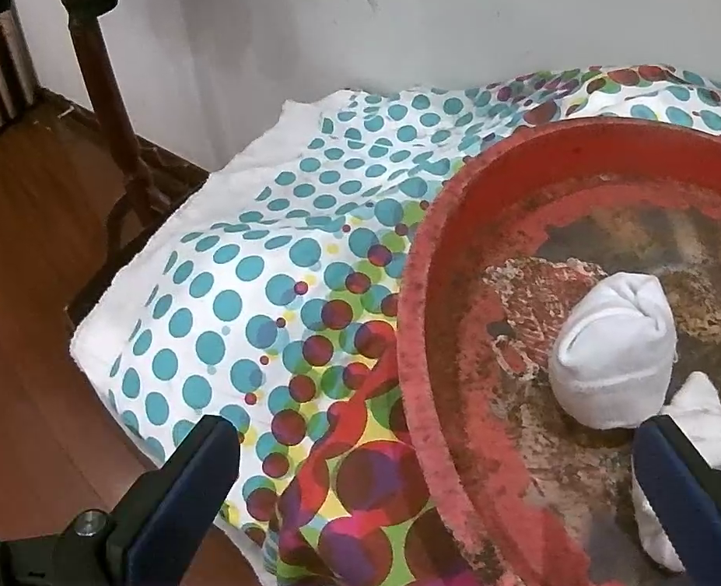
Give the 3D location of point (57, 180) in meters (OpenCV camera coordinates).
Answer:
(-1.037, -0.358, 1.349)

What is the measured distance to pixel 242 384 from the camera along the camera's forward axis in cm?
34.2

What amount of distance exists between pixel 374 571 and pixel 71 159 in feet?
5.661

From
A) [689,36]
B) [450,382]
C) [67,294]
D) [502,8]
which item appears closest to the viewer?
[450,382]

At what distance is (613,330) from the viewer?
0.142 metres

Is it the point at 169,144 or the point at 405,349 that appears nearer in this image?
the point at 405,349

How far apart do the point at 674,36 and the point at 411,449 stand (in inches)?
17.49

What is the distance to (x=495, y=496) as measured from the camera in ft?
0.518

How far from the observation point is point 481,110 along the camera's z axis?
1.636 ft

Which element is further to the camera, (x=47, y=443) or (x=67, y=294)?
(x=67, y=294)

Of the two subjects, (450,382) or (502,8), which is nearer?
(450,382)

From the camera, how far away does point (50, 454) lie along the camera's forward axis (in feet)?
2.616

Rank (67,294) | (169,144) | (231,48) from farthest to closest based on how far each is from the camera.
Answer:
1. (169,144)
2. (67,294)
3. (231,48)

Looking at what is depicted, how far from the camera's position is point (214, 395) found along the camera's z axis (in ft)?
1.112

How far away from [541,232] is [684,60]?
30.6 centimetres

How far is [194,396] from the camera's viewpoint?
13.34 inches

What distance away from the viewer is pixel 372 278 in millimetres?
369

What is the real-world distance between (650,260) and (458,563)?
0.187 metres

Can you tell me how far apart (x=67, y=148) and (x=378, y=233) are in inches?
64.00

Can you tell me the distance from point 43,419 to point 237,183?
75.0 cm

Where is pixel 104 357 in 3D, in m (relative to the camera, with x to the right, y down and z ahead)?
(-0.227, 0.057, 0.377)

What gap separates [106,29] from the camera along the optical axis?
3.266 feet

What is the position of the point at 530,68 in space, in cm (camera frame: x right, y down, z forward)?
(18.2, -25.2, 46.7)
